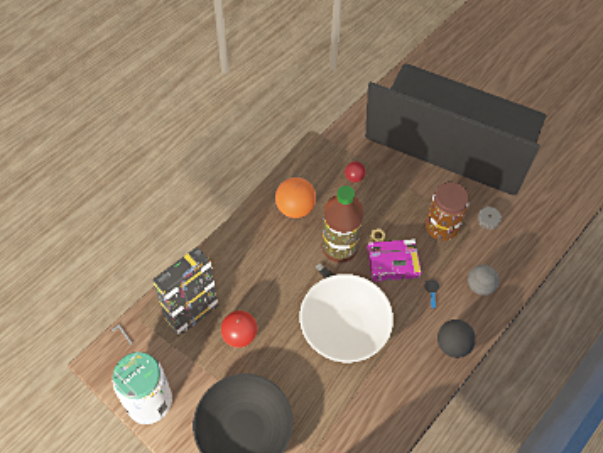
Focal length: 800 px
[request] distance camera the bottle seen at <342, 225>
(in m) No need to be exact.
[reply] ~1.4 meters
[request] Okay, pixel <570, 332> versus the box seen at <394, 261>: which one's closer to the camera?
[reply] The box seen at <394, 261>
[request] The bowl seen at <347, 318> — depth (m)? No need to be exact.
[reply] ~1.5 meters
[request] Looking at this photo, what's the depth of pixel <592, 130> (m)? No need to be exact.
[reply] ~1.7 meters
